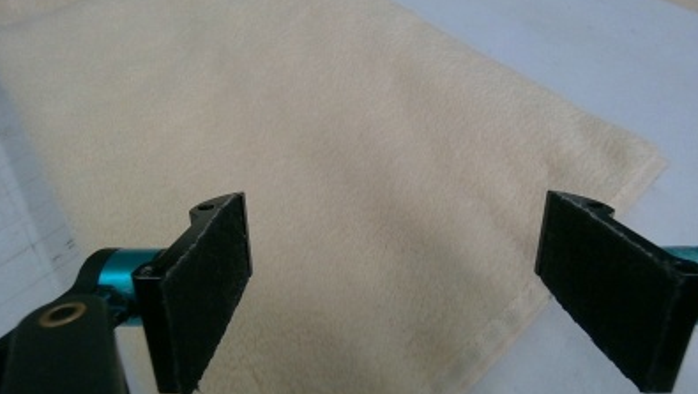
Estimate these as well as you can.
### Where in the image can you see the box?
Not visible

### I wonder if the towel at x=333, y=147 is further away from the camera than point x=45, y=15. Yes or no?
No

